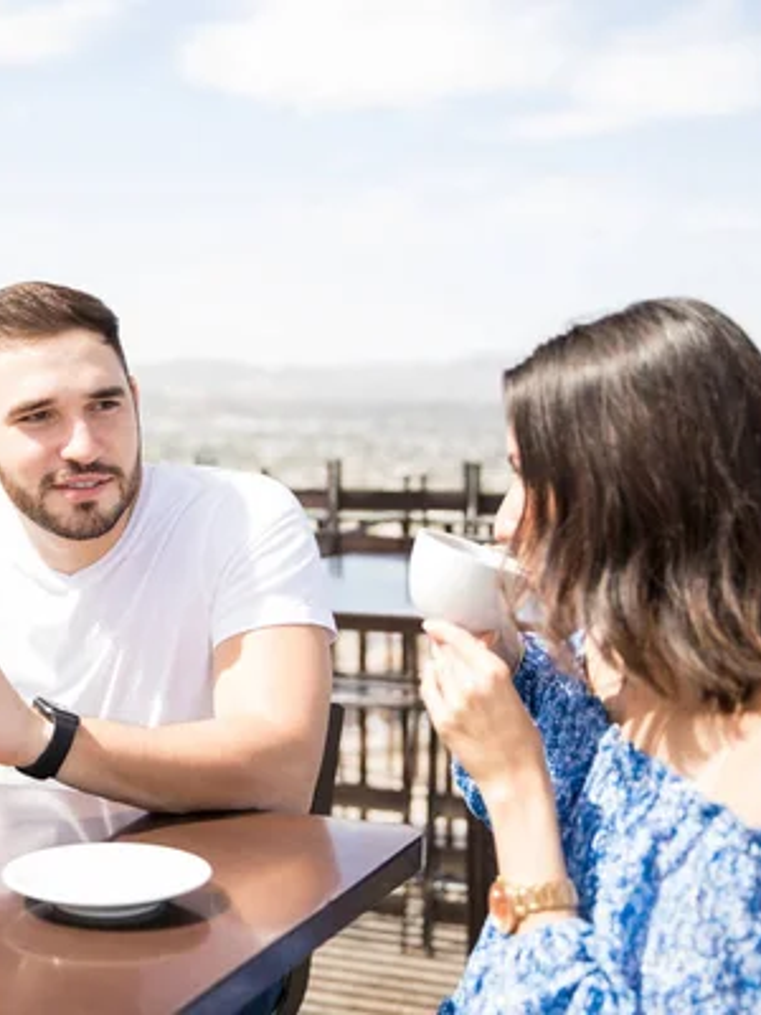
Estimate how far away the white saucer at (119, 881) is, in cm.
131.9
